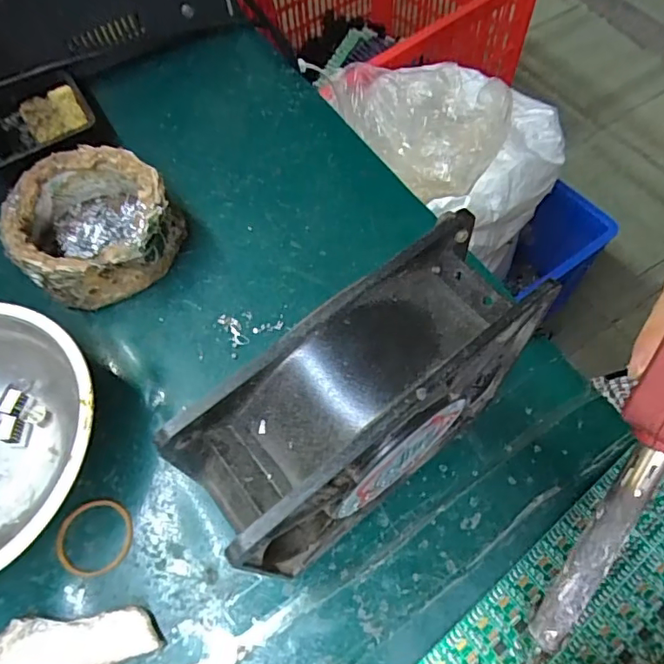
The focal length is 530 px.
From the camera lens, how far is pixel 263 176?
0.333m

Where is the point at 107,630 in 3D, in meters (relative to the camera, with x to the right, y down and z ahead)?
(-0.092, 0.122, 0.223)

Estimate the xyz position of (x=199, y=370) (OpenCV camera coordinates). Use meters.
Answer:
(-0.069, 0.020, 0.277)

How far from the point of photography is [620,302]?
109.6cm

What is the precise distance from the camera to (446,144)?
0.738m

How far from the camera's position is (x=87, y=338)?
0.289m

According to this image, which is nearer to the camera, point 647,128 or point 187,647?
point 187,647

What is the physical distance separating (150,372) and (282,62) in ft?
0.795

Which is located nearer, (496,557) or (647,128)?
(496,557)

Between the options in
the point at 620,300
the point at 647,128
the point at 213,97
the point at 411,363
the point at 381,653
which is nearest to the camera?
the point at 411,363

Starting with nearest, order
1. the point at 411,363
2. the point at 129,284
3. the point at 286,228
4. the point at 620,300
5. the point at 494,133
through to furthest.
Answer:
1. the point at 411,363
2. the point at 129,284
3. the point at 286,228
4. the point at 494,133
5. the point at 620,300

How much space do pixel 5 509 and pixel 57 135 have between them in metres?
0.217

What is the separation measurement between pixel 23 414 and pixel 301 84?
0.271 m

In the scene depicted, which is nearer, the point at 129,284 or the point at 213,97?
the point at 129,284

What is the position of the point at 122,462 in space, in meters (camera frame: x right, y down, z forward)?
(-0.101, 0.062, 0.259)

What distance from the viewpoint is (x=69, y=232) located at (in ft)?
1.028

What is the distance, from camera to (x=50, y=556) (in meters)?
0.241

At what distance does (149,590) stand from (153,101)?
0.303 metres

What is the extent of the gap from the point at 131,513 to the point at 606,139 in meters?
1.554

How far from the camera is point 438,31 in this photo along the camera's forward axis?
960mm

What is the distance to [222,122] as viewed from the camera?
0.352 meters

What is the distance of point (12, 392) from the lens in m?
0.265

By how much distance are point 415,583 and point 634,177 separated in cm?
141.7
